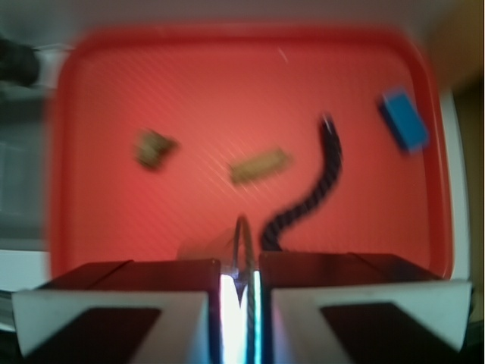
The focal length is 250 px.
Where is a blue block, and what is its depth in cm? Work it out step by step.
Position in the image: (403, 122)
Endpoints: (388, 93), (419, 148)
Size in the image = √((419 - 388)² + (148 - 93)²) = 63 px
True size ≈ 6.8 cm
Depth = focal length × true size / size in the image = 250 × 6.8 / 63 = 27.0 cm
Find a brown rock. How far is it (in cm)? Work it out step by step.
Position in the image: (153, 148)
Endpoints: (145, 167), (161, 134)
Size in the image = √((161 - 145)² + (167 - 134)²) = 37 px
True size ≈ 3.7 cm
Depth = focal length × true size / size in the image = 250 × 3.7 / 37 = 25.0 cm
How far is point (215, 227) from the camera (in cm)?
25.5
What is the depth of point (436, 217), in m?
0.254
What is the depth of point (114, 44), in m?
0.259
